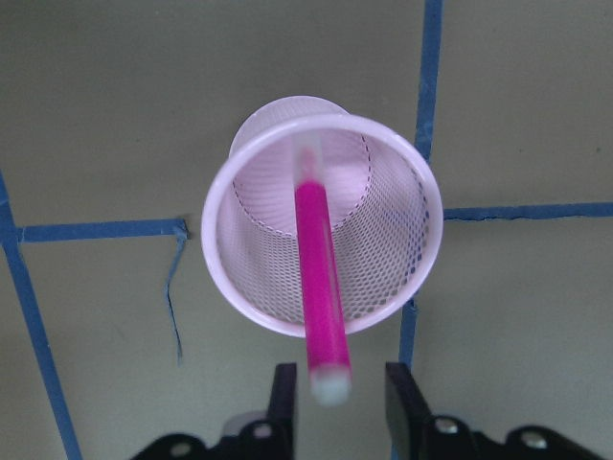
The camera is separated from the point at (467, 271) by 292 mm.
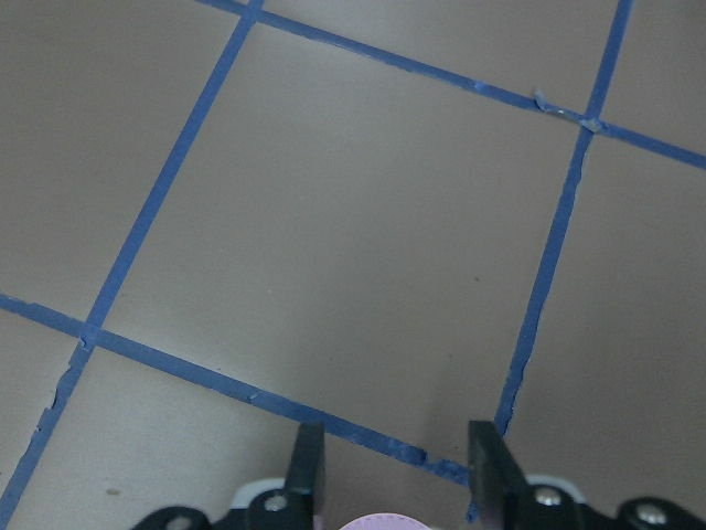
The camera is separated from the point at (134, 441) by 288 mm.
